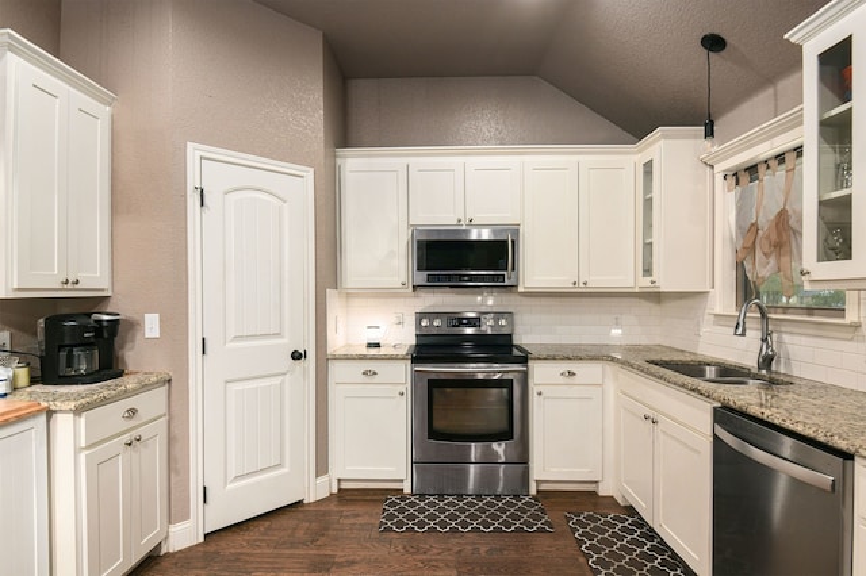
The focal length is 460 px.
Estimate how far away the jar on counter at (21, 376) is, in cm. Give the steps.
Endpoints: (21, 362), (21, 389)
True size ≈ 11.8 cm
Size in the image = 389 - 362 = 27 px
Distance from the camera = focal length · true size / size in the image = 460 · 11.8 / 27 = 201.0 cm
